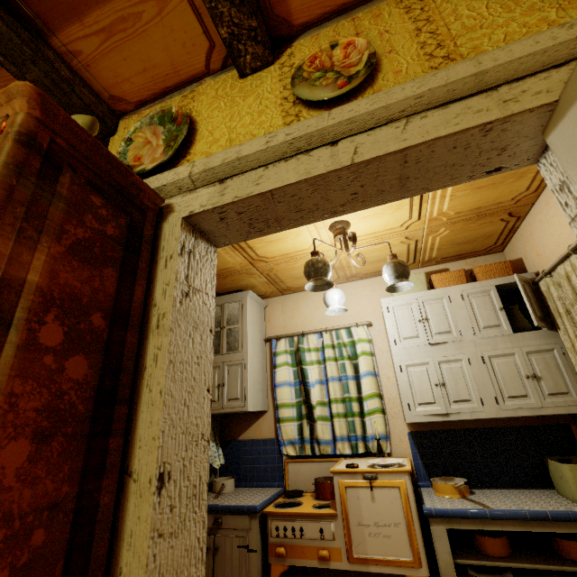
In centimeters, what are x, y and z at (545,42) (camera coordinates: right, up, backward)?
(63, 60, -71)

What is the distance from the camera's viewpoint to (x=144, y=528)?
65cm

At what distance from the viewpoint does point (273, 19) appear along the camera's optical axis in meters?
1.15

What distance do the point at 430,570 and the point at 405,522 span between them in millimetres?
818

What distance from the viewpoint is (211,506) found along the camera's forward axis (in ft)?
8.17

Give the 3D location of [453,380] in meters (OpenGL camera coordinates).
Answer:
(1.37, -0.76, -2.39)

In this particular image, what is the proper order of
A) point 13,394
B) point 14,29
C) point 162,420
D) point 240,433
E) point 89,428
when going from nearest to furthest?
point 13,394
point 89,428
point 162,420
point 14,29
point 240,433

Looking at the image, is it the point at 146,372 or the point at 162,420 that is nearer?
the point at 162,420

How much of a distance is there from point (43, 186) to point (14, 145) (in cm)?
9

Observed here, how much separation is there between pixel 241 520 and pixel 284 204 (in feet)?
8.71

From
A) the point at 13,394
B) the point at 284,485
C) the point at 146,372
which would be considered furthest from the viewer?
the point at 284,485

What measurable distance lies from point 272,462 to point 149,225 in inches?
117

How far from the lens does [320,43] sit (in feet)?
3.72

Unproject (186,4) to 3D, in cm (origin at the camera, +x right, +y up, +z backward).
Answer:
(-39, 108, -109)

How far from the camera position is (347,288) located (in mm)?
3518

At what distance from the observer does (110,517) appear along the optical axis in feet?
2.16

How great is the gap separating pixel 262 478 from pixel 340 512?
110 centimetres

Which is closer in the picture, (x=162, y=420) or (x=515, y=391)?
(x=162, y=420)

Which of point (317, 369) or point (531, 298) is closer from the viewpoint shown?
point (531, 298)

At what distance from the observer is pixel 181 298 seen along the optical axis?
90 centimetres

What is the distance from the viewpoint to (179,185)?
1.02 metres

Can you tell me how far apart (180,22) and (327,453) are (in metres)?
3.32

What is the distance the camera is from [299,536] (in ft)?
7.31
